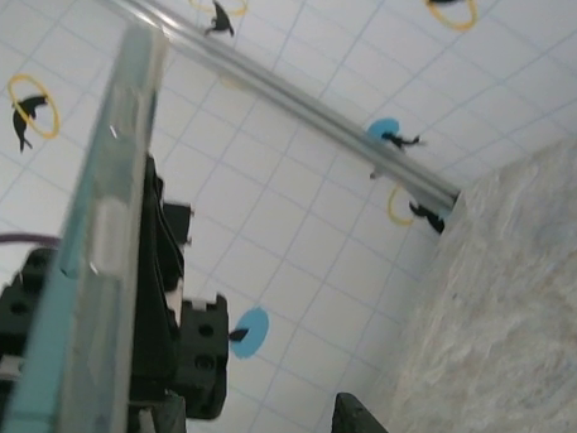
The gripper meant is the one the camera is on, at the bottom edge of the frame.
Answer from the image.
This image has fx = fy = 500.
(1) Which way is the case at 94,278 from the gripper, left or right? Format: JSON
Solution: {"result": "left"}
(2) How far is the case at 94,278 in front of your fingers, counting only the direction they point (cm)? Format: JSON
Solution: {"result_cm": 0.7}
